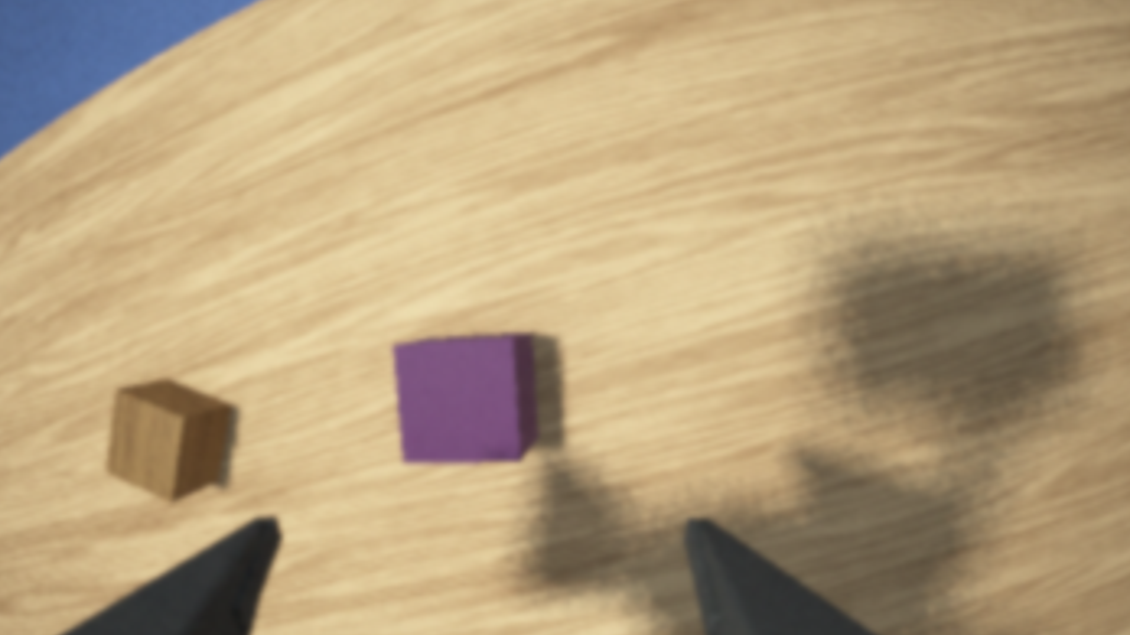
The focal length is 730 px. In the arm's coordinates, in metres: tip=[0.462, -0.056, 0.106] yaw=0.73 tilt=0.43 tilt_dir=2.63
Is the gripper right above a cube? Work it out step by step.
Cube: pixel (467, 398)
Where the gripper would land: (560, 416)
Gap right in the image: about -0.023 m
Gap up in the image: about 0.011 m
Image right, in the arm's axes = (cos(yaw), sin(yaw)) = (cos(0.73), sin(0.73)) = (0.745, 0.667)
Image up, in the arm's axes = (-sin(yaw), cos(yaw)) = (-0.667, 0.745)
Move = gap right * image right + gap up * image up = -0.023 * (0.745, 0.667) + 0.011 * (-0.667, 0.745) = (-0.024, -0.007) m
Target = tip + move = (0.462, -0.056) + (-0.024, -0.007) = (0.438, -0.063) m
Distance to move = sqrt((-0.024)^2 + (-0.007)^2) = 0.025 m
Lined up (within 0.02 m)? 0.025 >= 0.02, so no
